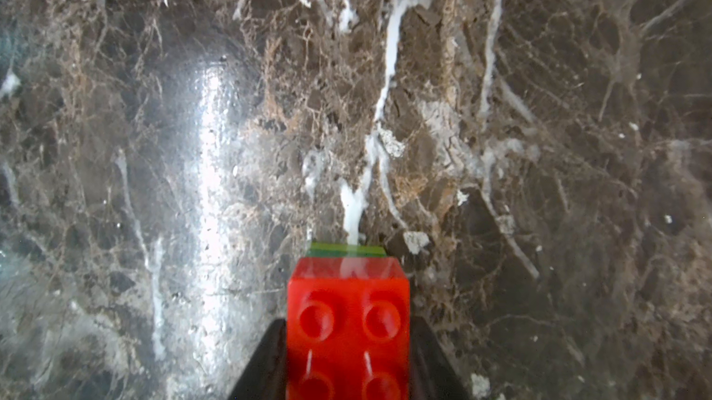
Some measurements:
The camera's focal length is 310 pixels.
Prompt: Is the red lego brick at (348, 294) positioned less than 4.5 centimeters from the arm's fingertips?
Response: Yes.

